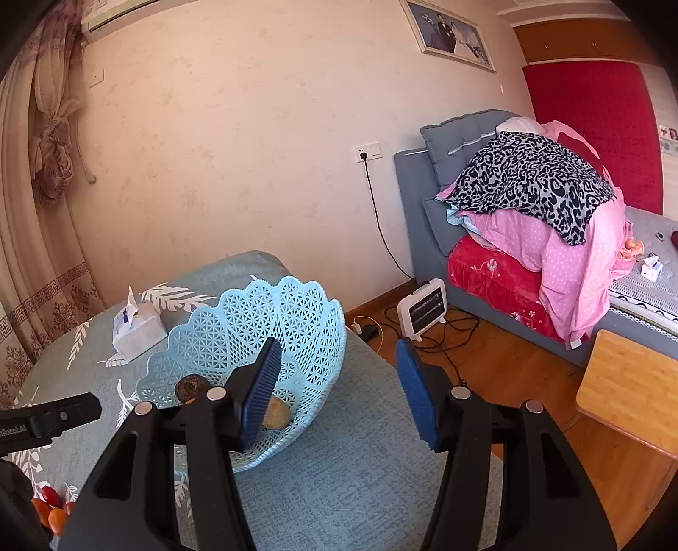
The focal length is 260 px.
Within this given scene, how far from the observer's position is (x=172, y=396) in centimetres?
20.7

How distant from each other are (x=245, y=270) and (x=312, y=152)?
0.905 metres

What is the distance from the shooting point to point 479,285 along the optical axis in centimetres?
112.9

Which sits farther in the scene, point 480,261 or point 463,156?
point 463,156

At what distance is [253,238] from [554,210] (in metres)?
1.277

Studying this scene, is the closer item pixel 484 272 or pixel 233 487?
pixel 233 487

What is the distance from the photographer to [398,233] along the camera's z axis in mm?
1521

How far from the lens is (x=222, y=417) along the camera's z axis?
6.6 centimetres

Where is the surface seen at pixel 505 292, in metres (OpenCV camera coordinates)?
(0.759, 0.064, 0.988)

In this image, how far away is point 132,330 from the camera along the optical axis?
0.305 m

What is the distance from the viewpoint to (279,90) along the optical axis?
3.307 ft

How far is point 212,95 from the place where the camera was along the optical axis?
88.3cm

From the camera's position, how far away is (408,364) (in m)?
0.097

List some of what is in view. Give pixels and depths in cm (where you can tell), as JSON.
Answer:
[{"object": "wooden stool", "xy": [627, 382]}, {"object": "small heater", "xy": [422, 307], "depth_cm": 124.4}, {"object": "dark fruit", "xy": [192, 388], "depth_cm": 20.6}]

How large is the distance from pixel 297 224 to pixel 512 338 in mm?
1214

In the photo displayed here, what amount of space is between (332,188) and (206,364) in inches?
45.87

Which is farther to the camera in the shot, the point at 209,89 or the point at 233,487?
the point at 209,89

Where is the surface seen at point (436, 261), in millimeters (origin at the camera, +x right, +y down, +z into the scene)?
(569, -94, 1403)
